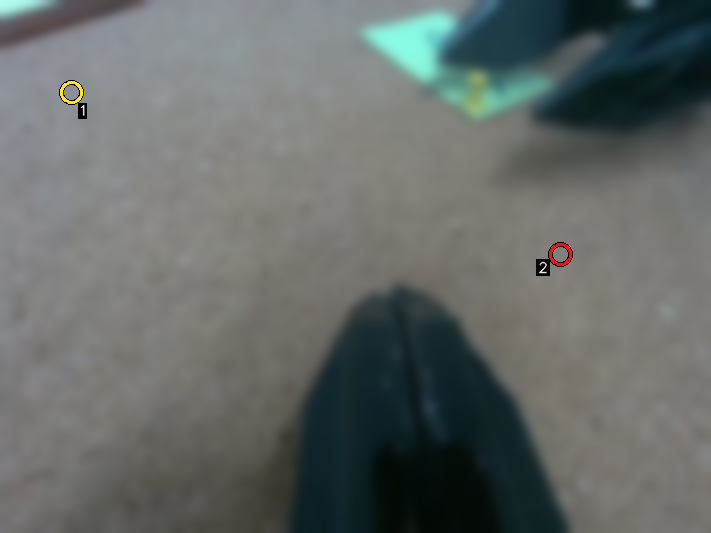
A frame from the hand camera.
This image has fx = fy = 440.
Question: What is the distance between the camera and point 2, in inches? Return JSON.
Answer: {"estimate_in": 4.8}

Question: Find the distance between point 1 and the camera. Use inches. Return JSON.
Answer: {"estimate_in": 5.9}

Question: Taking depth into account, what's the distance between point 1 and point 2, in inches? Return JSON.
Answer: {"estimate_in": 6.7}

